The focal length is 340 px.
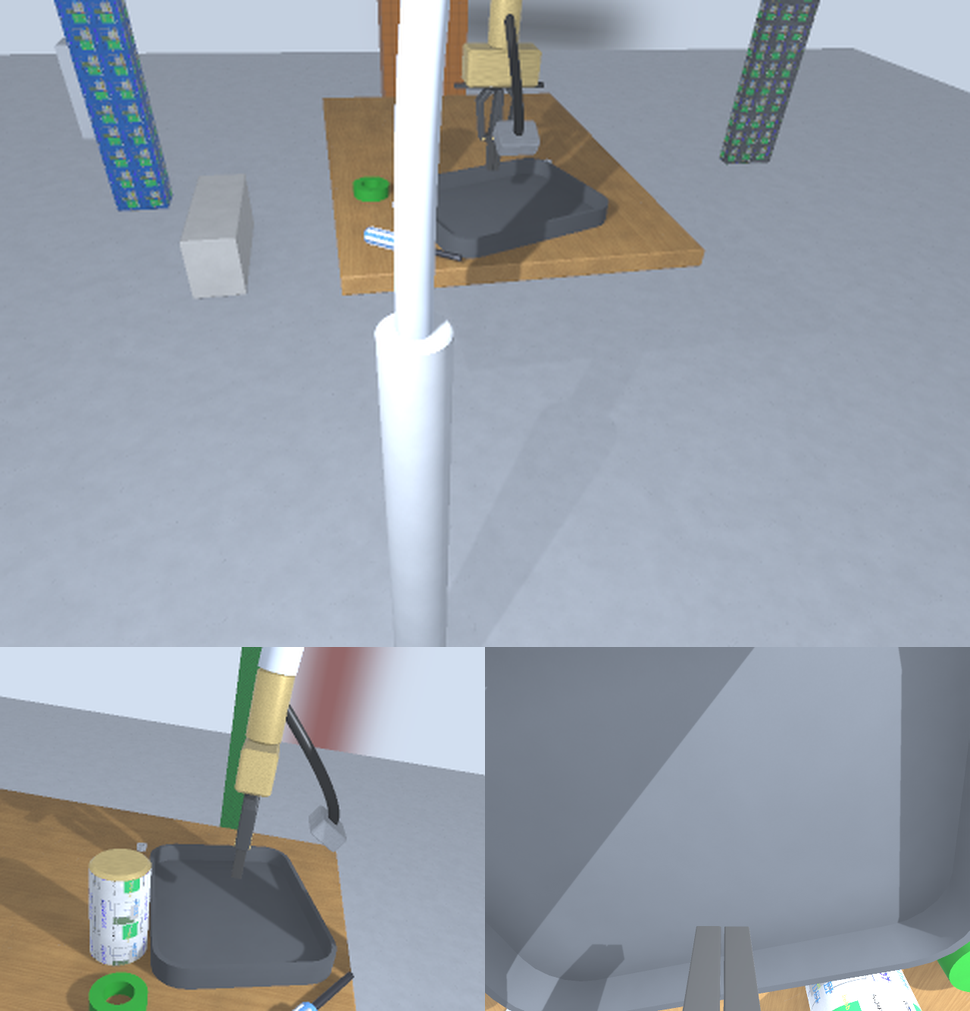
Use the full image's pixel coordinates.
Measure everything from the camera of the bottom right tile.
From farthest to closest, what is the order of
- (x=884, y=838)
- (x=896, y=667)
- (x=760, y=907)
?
(x=760, y=907) > (x=884, y=838) > (x=896, y=667)

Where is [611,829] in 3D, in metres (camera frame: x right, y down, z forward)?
(-0.059, 0.001, 0.172)

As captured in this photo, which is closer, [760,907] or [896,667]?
[896,667]

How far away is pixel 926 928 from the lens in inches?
7.91

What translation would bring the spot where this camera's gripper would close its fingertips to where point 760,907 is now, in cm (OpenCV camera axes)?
(2.2, 1.0, 9.2)

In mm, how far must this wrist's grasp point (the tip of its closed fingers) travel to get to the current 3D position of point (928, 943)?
147

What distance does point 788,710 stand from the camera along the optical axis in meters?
0.14

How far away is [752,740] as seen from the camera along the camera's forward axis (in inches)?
5.80

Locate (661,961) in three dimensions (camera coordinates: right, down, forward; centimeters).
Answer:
(-4.5, 9.1, 23.2)

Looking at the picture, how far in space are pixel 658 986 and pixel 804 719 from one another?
189mm

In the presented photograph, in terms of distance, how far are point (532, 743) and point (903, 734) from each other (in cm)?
16.2

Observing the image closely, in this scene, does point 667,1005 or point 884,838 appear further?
point 667,1005

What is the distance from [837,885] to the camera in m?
0.20

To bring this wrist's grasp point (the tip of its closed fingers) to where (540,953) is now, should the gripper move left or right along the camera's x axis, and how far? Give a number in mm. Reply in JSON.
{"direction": "left", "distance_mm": 124}

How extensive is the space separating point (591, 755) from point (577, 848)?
0.06 metres

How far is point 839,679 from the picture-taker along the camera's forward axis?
0.13 m

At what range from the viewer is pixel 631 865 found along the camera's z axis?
18.4cm

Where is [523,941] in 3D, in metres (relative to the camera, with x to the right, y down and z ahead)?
(-0.133, 0.073, 0.218)

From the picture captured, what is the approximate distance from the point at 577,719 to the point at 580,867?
3.23 inches

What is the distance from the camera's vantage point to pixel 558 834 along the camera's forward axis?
173 millimetres

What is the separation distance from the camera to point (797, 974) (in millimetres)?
204

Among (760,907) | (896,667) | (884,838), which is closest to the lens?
(896,667)

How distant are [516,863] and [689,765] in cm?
11.2

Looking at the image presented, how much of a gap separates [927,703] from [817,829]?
0.238 feet

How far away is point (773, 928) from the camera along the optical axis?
215 mm

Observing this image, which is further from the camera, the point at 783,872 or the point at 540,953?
the point at 540,953

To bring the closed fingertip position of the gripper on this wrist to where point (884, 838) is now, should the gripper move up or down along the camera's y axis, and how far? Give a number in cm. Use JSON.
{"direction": "up", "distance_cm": 3.2}
